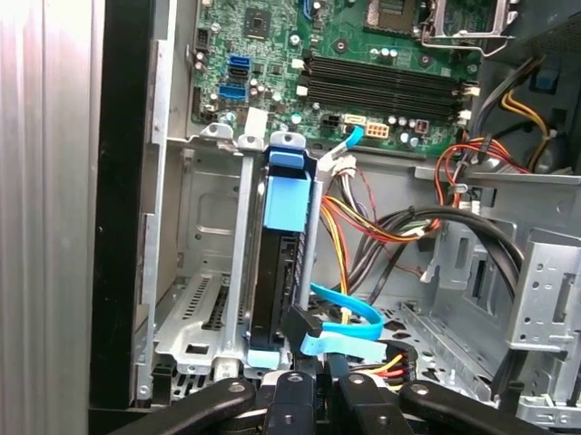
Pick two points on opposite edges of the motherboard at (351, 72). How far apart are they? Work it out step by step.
Actual size ~ 23.8 cm
Edge pixels: (194, 61), (475, 82)
Apparent size = sqrt((475 - 194)**2 + (82 - 61)**2) = 282 px
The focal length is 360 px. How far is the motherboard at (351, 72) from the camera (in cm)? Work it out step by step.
Distance = focal length * actual size / apparent size = 360 * 23.8 / 282 = 30.4 cm
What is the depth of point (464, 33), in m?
0.293
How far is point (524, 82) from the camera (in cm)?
30.2
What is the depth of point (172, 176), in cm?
28.8
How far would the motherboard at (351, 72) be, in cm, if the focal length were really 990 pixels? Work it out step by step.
Distance = focal length * actual size / apparent size = 990 * 23.8 / 282 = 83.6 cm
